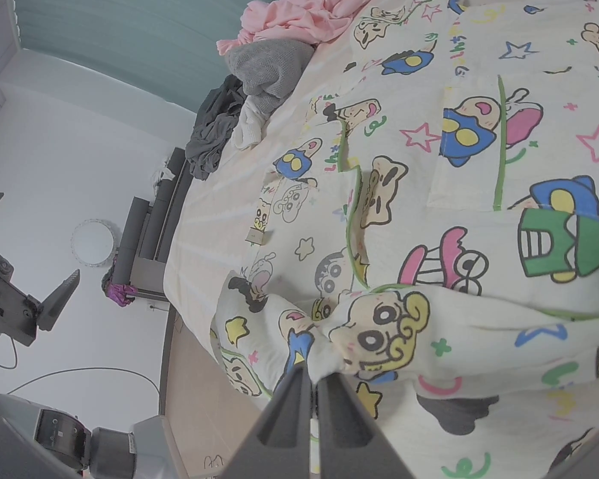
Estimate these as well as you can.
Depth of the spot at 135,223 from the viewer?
1862 mm
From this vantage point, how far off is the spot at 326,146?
183 mm
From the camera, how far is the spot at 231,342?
121 mm
